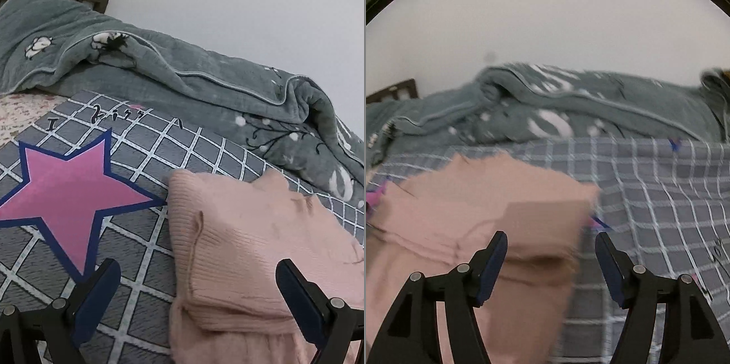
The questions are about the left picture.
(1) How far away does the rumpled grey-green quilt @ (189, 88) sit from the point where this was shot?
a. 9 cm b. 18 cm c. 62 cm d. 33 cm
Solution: d
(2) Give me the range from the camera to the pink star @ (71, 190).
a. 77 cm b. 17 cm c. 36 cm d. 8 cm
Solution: b
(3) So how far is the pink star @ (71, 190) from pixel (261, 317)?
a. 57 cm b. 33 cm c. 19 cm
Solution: c
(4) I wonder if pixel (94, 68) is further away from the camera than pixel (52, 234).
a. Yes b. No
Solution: a
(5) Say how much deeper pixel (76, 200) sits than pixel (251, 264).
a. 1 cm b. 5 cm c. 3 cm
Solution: c
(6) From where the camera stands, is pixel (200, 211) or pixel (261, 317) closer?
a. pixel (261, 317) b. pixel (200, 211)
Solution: a
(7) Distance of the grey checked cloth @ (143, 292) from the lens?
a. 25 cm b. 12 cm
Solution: b
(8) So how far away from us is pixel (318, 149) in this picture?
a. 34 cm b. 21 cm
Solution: a
